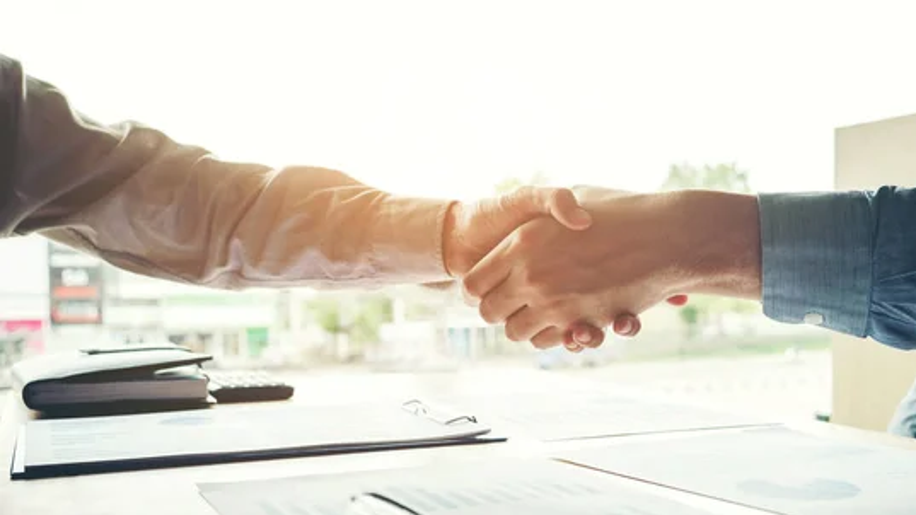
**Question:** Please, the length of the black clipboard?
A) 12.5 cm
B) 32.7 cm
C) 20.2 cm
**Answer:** B) 32.7 cm

